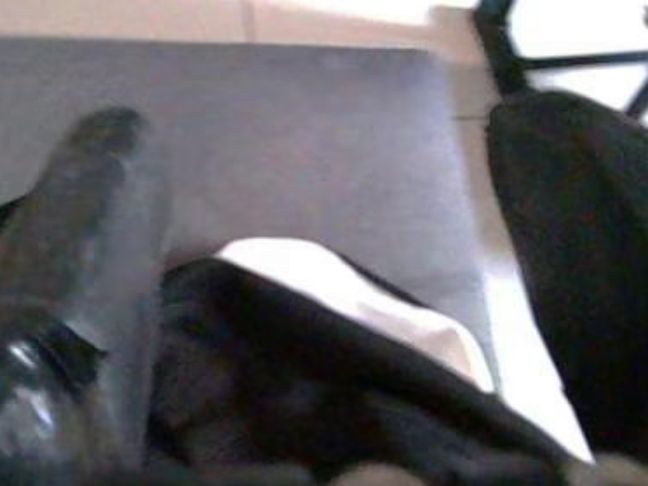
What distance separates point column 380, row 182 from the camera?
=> 38.4 cm
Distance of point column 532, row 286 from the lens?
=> 9.3 cm
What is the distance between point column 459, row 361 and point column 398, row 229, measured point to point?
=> 8.4 cm
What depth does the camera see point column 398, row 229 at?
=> 37.2 cm
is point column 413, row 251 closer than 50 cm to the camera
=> Yes
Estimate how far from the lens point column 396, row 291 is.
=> 34.0 cm
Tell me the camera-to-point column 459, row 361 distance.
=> 31.5 cm
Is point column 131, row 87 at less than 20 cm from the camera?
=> No
